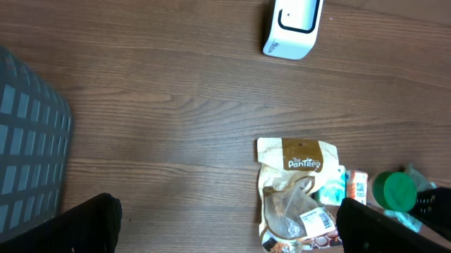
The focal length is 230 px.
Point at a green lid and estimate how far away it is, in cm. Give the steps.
Location: (393, 185)
Opposite edges: (372, 189), (416, 193)
Size in the image = √((416 - 372)² + (193 - 189)²) = 44 px
Physical size ≈ 7.4 cm
Depth = focal length · physical size / size in the image = 230 · 7.4 / 44 = 38.7 cm
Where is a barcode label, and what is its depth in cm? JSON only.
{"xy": [315, 218], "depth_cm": 37.2}
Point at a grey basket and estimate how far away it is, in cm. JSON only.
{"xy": [36, 119], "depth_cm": 25.5}
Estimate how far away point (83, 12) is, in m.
0.42
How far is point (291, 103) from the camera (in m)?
0.46
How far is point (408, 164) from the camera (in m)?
0.49
